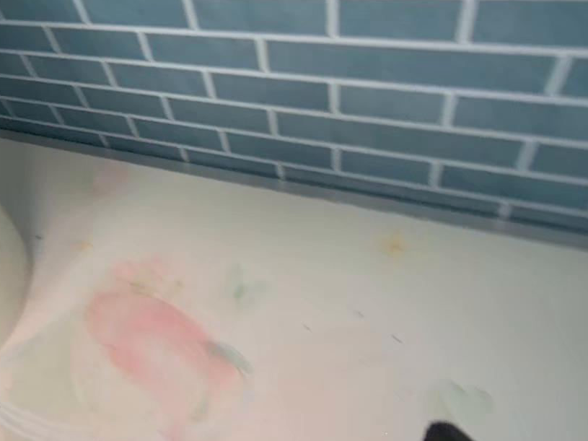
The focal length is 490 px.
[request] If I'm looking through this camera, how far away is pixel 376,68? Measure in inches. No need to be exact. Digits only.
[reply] 17
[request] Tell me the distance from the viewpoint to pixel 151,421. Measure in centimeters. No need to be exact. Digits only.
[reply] 43
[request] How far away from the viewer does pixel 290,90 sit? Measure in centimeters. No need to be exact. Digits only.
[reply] 47
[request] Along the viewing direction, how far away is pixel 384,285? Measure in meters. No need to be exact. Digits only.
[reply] 0.49
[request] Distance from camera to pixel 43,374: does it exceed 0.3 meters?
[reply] Yes
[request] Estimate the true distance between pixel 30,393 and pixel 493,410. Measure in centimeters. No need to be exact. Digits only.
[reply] 40
